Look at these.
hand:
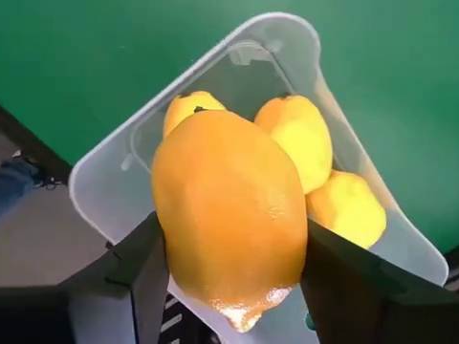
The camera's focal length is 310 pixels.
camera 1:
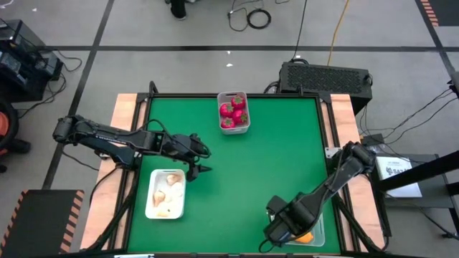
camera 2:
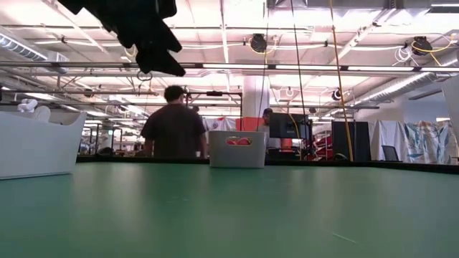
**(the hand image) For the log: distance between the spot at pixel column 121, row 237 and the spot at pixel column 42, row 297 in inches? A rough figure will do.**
6 in.

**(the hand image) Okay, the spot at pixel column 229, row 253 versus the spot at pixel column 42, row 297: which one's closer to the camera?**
The spot at pixel column 42, row 297.

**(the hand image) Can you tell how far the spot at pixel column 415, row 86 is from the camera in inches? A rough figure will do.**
9 in.

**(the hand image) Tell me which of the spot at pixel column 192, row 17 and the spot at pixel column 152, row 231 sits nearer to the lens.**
The spot at pixel column 152, row 231.

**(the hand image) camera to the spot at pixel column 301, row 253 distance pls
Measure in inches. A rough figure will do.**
4 in.

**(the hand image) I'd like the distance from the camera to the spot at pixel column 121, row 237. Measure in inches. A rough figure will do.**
7 in.

